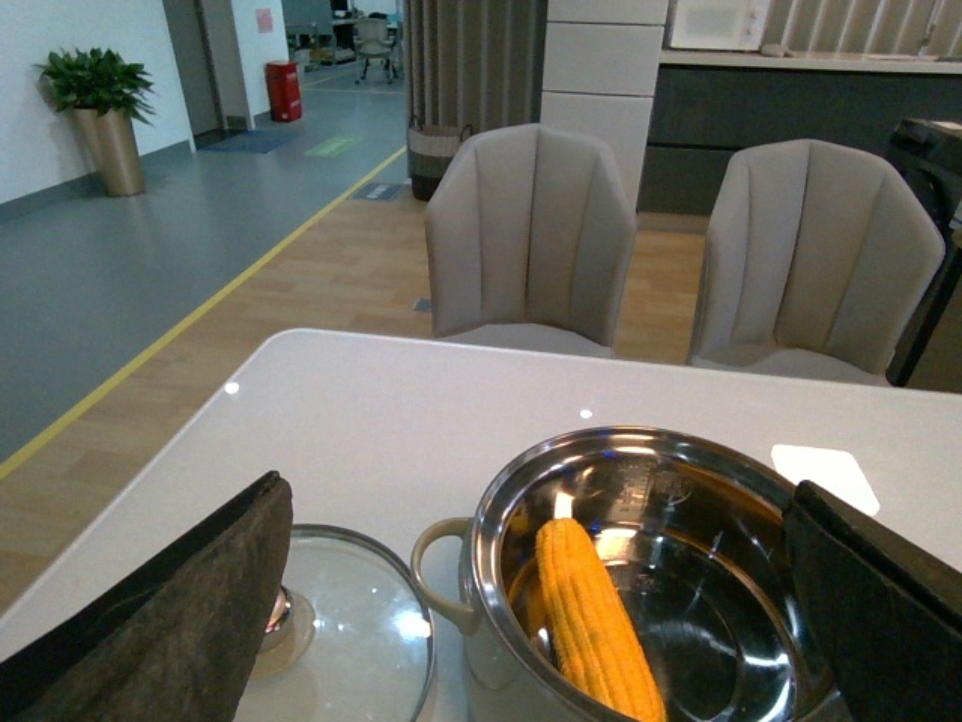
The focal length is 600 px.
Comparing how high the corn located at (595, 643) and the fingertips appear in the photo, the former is lower.
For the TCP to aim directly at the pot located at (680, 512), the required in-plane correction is 5.5 inches right and 9.5 inches down.
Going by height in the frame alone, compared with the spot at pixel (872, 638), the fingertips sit higher.
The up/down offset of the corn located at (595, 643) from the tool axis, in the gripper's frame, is 9.0 inches down.
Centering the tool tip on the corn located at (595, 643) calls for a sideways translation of 2.2 inches right.
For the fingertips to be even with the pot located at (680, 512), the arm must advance 10.0 inches.
